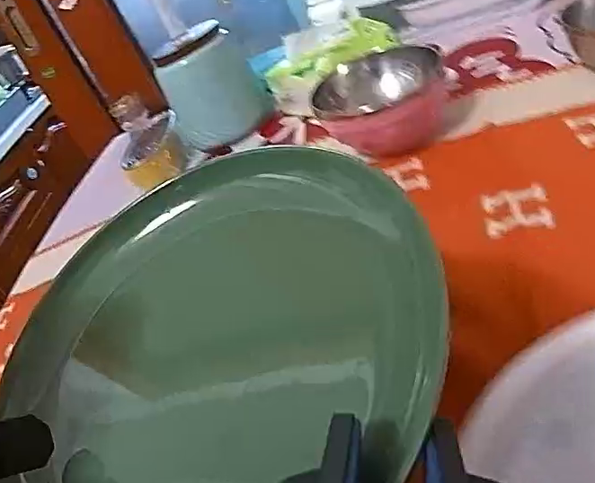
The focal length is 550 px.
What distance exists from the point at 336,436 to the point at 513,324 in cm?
21.7

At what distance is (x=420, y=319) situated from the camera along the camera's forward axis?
13.1 cm

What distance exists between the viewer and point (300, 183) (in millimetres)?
188

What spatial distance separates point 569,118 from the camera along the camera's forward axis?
1.339 feet

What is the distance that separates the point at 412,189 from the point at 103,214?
1.419 ft

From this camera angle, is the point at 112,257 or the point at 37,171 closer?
the point at 112,257

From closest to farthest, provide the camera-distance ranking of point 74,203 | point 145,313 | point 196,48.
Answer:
point 145,313
point 196,48
point 74,203

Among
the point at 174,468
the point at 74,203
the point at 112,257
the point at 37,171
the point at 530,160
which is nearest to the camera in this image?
the point at 174,468

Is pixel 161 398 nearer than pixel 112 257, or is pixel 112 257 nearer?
pixel 161 398

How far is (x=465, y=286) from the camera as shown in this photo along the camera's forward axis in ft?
1.075

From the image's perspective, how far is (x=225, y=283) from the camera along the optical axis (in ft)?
0.609

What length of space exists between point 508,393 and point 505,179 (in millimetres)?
199

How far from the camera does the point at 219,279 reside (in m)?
0.188

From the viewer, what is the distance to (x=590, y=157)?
1.189 feet

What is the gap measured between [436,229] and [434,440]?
0.286m

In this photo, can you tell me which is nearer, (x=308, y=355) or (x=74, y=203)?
(x=308, y=355)

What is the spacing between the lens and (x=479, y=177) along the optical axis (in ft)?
1.312

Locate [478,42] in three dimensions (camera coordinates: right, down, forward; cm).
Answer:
(20.4, -23.9, 59.3)

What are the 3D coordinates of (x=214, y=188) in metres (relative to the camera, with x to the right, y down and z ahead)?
(-0.032, -0.021, 0.210)

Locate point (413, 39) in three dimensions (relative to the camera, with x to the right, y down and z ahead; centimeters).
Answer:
(14.0, -26.0, 66.0)

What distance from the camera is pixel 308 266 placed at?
0.169 m

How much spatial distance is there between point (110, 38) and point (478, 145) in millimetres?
669

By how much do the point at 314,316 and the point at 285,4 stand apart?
76.4cm
